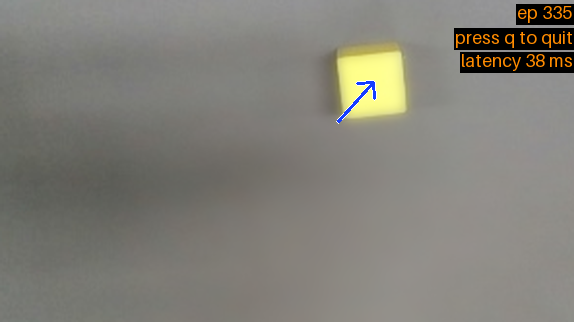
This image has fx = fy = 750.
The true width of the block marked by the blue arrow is 2.2 inches.
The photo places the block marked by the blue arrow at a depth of 22.7 inches.
